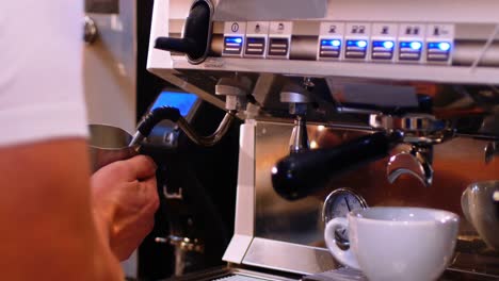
To pick up the black machine lever seen at 327,164, how wide is it across?
0.03 metres
Is it the machine control panel seen at 341,40 or the machine side panel seen at 244,196 that's farther from the camera?
the machine side panel
Please, the length of the machine side panel seen at 244,196?
0.17 metres
I'd like the distance from the camera to the espresso machine spout seen at 299,113.
1.21 metres
How long does the black machine lever seen at 327,164 measure from end to end?
0.13 metres
